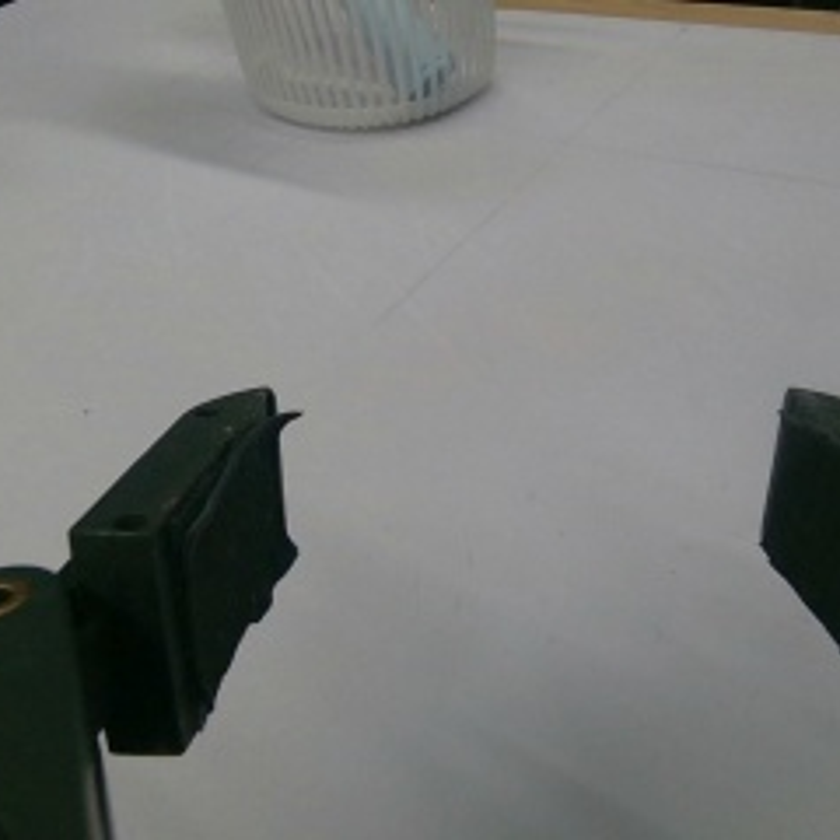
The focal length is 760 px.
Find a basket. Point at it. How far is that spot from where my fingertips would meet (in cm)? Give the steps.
Where the fingertips would meet: pixel (524, 464), depth: about 11.2 cm
Basket: pixel (358, 57), depth: about 31.2 cm
Forward = object depth - fingertip depth = 31.2 - 11.2 = 20.0 cm
Right of the fingertips: about -5.2 cm
Down from the fingertips: about -15.5 cm
Distance = sqrt(forward^2 + right^2 + down^2) = sqrt(20.0^2 + (-5.2)^2 + (-15.5)^2) = 25.8 cm
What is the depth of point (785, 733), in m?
0.138
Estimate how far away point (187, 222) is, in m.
0.298
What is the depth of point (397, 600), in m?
0.166
